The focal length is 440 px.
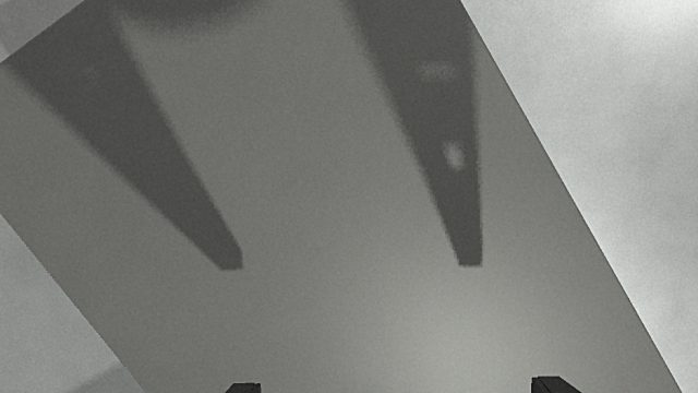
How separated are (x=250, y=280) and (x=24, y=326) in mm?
131

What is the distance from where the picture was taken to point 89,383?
19.5 cm

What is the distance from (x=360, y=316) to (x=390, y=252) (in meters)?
0.021

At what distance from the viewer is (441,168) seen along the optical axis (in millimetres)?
121

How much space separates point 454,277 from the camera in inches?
5.00

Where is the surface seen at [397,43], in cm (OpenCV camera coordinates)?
(1.3, -4.0, 11.5)

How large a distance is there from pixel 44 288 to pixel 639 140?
0.251 meters

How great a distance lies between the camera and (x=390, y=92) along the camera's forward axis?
11.7cm

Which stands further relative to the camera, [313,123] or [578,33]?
[578,33]

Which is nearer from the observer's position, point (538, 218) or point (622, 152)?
point (538, 218)

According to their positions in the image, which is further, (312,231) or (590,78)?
(590,78)

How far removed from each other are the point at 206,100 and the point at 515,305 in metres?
0.104

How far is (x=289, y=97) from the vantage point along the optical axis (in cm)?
11.8

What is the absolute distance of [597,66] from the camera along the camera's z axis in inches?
6.68

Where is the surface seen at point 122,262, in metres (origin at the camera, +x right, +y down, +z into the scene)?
(-0.065, 0.019, 0.126)

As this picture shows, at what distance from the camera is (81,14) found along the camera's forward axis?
0.374 feet

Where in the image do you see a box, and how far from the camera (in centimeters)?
(307, 202), 12.3 centimeters

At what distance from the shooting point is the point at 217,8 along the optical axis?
0.114 m
